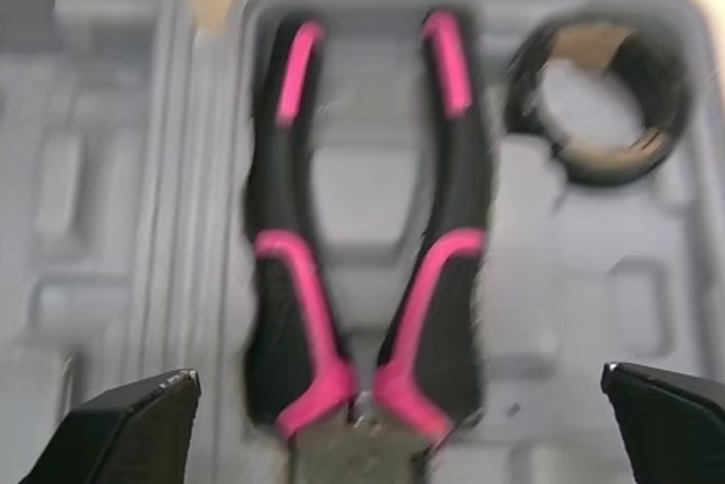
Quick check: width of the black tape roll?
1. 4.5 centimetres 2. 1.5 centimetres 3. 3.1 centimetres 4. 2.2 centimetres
1

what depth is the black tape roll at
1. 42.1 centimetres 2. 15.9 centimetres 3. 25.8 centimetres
2

